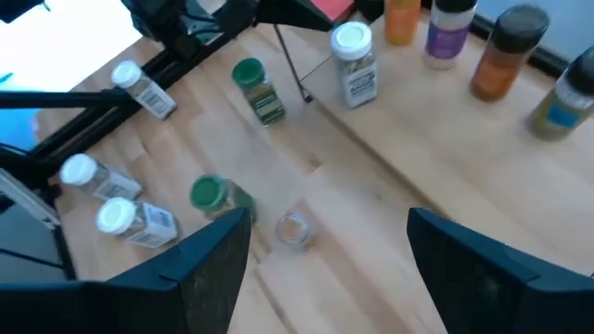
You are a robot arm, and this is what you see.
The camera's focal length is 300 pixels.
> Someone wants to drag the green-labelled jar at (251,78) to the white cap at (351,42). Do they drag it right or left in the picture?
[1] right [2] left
1
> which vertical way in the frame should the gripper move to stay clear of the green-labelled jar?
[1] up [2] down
2
